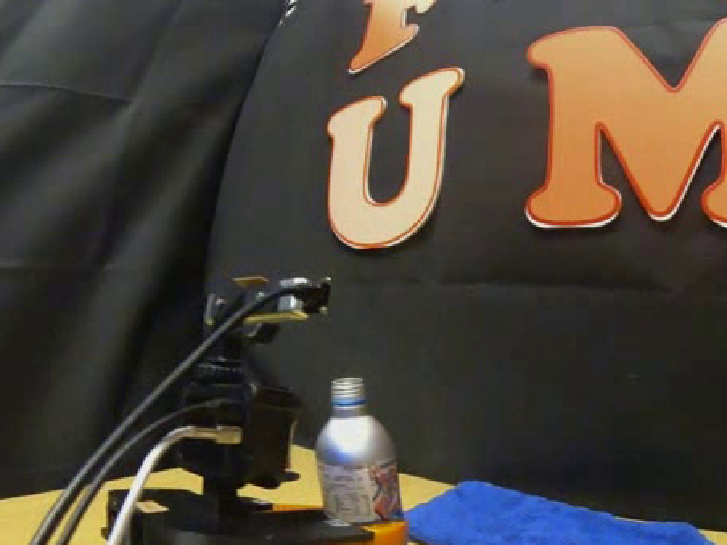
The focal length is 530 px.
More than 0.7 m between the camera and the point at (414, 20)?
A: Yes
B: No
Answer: A
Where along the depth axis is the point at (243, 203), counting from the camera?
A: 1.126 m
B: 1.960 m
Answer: A
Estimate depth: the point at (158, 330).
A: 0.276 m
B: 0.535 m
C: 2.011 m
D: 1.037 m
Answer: D
